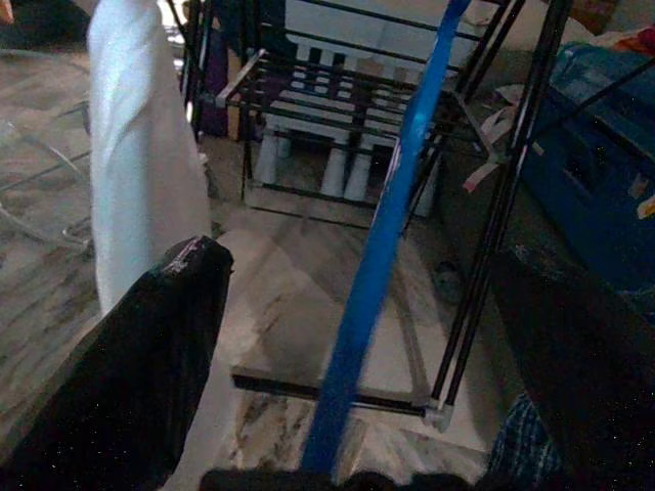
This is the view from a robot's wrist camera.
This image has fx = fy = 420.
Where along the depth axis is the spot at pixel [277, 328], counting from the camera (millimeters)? Approx. 935 mm.
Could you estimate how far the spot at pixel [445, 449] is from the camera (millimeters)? Approx. 824 mm.
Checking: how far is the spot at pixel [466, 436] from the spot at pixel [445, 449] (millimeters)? Approx. 64 mm.
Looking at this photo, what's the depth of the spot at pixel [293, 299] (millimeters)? Approx. 1009 mm.
